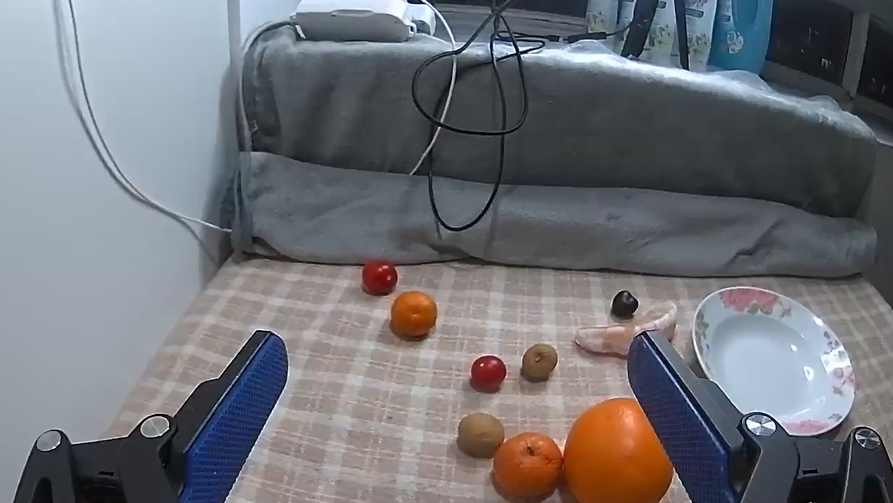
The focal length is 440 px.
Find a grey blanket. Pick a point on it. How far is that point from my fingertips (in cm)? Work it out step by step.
Where the fingertips would meet: pixel (457, 324), depth ~ 13.1 cm
Grey blanket: pixel (632, 168), depth ~ 43.5 cm
Ahead = object depth - fingertip depth = 43.5 - 13.1 = 30.4 cm
Right of the fingertips ~ 18.6 cm
Down from the fingertips ~ -8.1 cm
Straight-line distance = sqrt(ahead**2 + right**2 + down**2) = sqrt(30.4**2 + 18.6**2 + (-8.1)**2) = 36.5 cm
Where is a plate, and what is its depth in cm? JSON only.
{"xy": [765, 349], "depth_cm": 31.4}
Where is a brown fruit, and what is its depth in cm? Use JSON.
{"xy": [479, 432], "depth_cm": 24.2}
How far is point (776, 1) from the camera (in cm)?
96.4
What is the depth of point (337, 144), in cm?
44.0
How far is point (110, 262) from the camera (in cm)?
24.4
